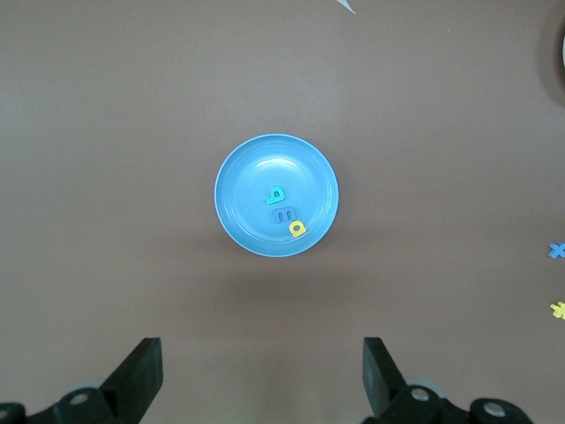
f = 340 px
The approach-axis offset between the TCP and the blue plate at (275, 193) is 15.8 in.
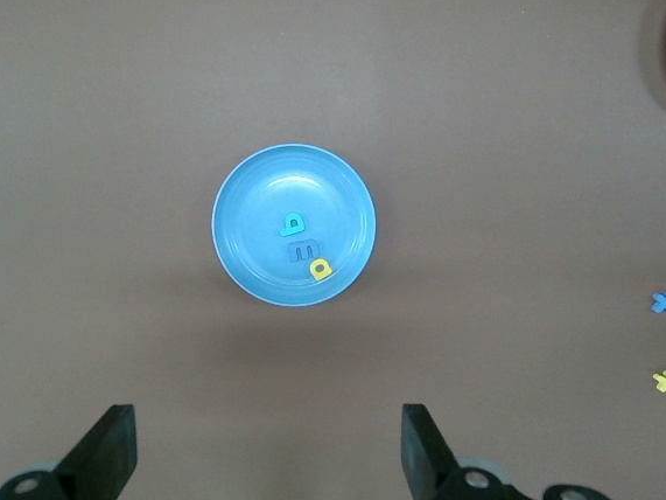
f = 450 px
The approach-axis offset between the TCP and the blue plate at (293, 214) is 15.8 in.
